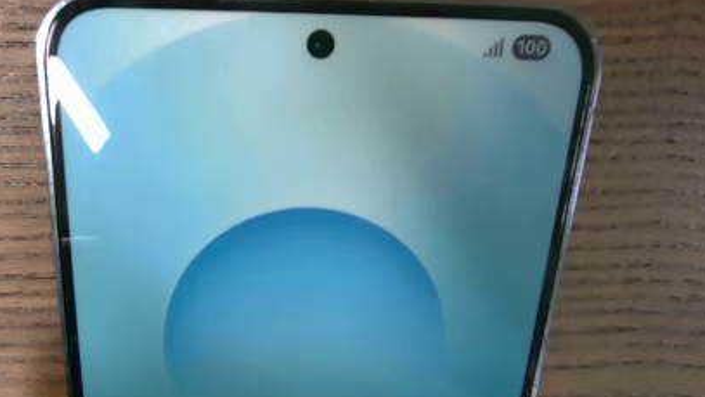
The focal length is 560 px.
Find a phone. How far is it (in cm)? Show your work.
Position in the image: (316, 148)
Edges: (59, 289), (553, 289)
Span in the image = 553 - 59 = 494 px
Physical span ≈ 7.4 cm
Distance from the camera = focal length × physical span / span in the image = 560 × 7.4 / 494 = 8.4 cm
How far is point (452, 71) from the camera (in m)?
0.074
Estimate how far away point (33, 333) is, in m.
0.093
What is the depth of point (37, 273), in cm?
9.0
